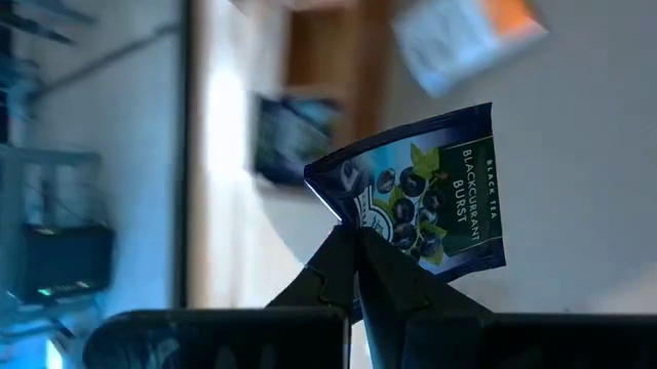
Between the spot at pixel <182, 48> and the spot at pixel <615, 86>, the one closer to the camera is the spot at pixel <615, 86>.
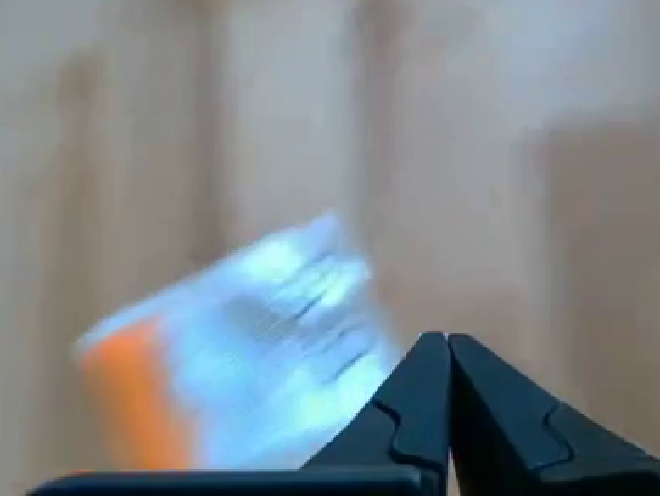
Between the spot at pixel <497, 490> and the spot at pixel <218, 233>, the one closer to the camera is the spot at pixel <497, 490>.
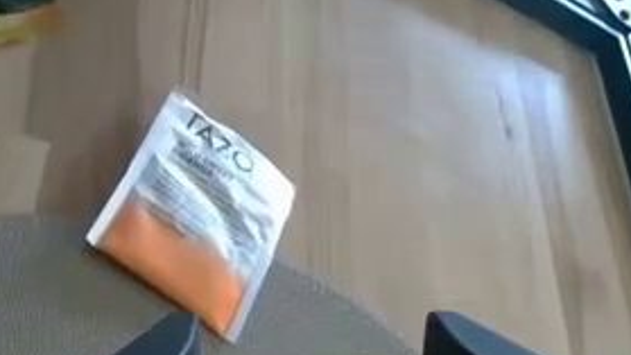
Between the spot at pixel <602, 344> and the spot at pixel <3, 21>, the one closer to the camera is the spot at pixel <3, 21>.
